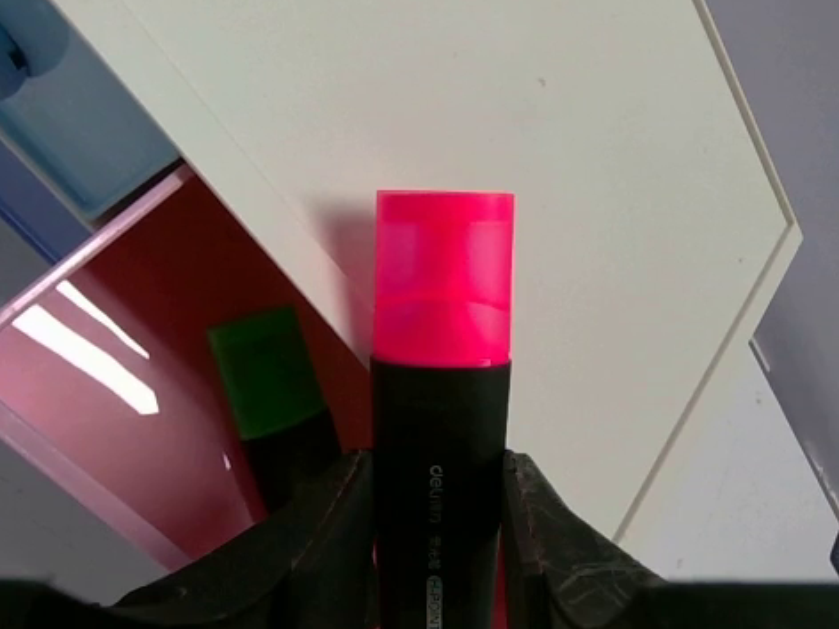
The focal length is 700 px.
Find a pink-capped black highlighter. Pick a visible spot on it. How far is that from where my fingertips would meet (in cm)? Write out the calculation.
Where the fingertips would meet: pixel (437, 467), depth ≈ 14.9 cm
Pink-capped black highlighter: pixel (443, 302), depth ≈ 12.7 cm
Ahead = object depth − fingertip depth = 12.7 − 14.9 = -2.2 cm
Right of the fingertips ≈ 0.2 cm
Down from the fingertips ≈ -3.2 cm
Total distance = √(ahead² + right² + down²) = √((-2.2)² + 0.2² + (-3.2)²) = 3.9 cm
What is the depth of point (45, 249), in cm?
24.0
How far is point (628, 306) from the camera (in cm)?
20.0
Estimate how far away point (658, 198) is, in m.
0.209
